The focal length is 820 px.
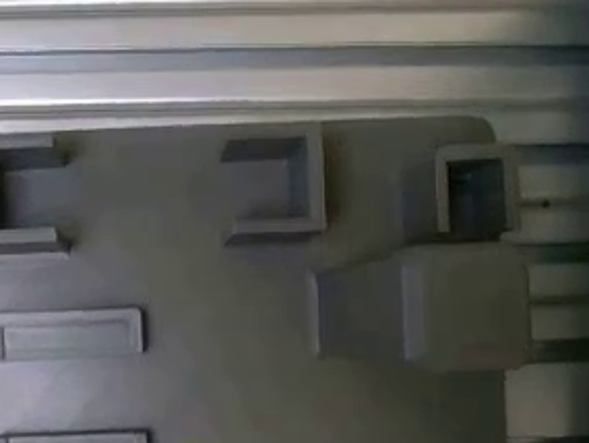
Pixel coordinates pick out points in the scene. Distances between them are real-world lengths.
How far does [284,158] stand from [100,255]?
80 millimetres

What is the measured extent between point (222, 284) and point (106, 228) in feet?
0.16

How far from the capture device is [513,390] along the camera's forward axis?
343mm

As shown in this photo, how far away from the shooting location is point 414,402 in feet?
1.07

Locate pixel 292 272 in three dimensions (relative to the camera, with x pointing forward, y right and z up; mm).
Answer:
(324, -1, -20)

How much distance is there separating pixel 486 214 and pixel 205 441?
13.4cm

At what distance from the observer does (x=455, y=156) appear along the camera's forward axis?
302 millimetres

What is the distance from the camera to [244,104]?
337 millimetres

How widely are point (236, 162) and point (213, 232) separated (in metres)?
0.03

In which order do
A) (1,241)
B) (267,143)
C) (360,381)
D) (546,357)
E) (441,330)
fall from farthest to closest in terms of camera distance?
1. (546,357)
2. (360,381)
3. (267,143)
4. (1,241)
5. (441,330)

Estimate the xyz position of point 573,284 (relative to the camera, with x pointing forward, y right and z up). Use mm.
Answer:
(352, 111, -27)

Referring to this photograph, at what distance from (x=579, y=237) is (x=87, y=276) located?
0.652 feet

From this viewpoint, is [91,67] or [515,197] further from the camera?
[91,67]

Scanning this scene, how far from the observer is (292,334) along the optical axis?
0.32m

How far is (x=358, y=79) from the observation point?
346 millimetres

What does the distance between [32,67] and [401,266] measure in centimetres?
19.8

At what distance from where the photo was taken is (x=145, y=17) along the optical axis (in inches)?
13.21

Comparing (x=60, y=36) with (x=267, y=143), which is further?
(x=60, y=36)

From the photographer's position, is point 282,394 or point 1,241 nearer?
point 1,241

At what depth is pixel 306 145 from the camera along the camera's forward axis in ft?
0.97

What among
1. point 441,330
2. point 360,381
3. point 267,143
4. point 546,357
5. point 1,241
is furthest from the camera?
point 546,357

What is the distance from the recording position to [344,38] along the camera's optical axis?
0.35 metres

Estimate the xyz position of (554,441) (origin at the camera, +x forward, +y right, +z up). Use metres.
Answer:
(0.344, 0.105, -0.090)
